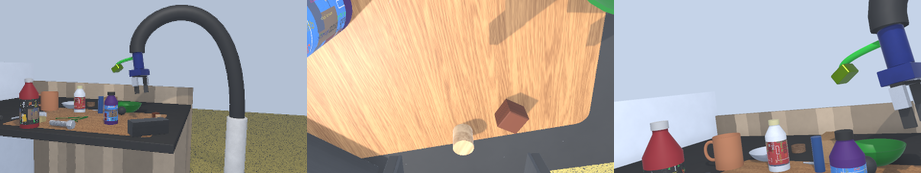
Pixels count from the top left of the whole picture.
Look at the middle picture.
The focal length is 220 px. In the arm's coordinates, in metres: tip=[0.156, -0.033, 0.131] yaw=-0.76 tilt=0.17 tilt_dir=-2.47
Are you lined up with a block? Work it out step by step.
Block: pixel (511, 116)
Where the gripper would land: (460, 77)
Offset right in the image: about 0.056 m
Offset up in the image: about -0.035 m
Image right, in the arm's axes = (cos(yaw), sin(yaw)) = (cos(-0.76), sin(-0.76)) = (0.725, -0.689)
Image up, in the arm's axes = (-sin(yaw), cos(yaw)) = (0.689, 0.725)
Move = offset right * image right + offset up * image up = 0.056 * (0.725, -0.689) + (-0.035) * (0.689, 0.725) = (0.016, -0.064) m
Target = tip + move = (0.156, -0.033) + (0.016, -0.064) = (0.172, -0.097) m
Length of the move = sqrt(0.016^2 + (-0.064)^2) = 0.066 m
Lined up (within 0.02 m)? 0.066 >= 0.02, so no
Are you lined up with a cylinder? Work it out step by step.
Cylinder: pixel (463, 139)
Where the gripper would land: (460, 77)
Offset right in the image: about 0.005 m
Offset up in the image: about -0.067 m
Image right, in the arm's axes = (cos(yaw), sin(yaw)) = (cos(-0.76), sin(-0.76)) = (0.725, -0.689)
Image up, in the arm's axes = (-sin(yaw), cos(yaw)) = (0.689, 0.725)
Move = offset right * image right + offset up * image up = 0.005 * (0.725, -0.689) + (-0.067) * (0.689, 0.725) = (-0.043, -0.052) m
Target = tip + move = (0.156, -0.033) + (-0.043, -0.052) = (0.113, -0.085) m
Length of the move = sqrt((-0.043)^2 + (-0.052)^2) = 0.067 m
Lined up (within 0.02 m)? 0.067 >= 0.02, so no
